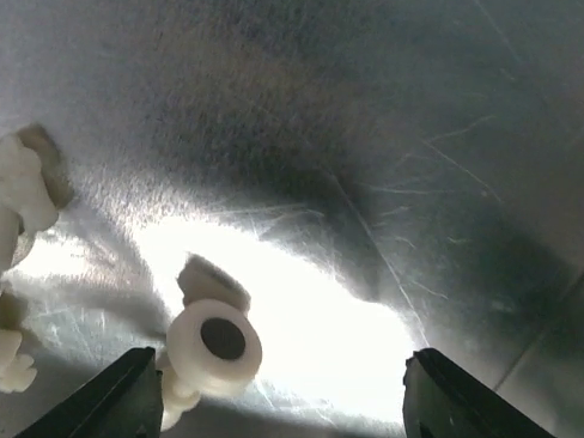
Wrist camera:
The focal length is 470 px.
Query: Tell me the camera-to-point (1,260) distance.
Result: about 3.2 in
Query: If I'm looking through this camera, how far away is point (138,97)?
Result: about 3.2 in
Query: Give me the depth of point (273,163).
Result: about 3.6 in
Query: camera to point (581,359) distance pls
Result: about 4.7 in
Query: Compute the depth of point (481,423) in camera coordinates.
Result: about 2.6 in
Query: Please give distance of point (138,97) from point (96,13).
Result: about 0.6 in
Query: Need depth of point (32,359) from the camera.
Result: about 4.1 in
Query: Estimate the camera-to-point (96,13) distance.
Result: about 3.0 in
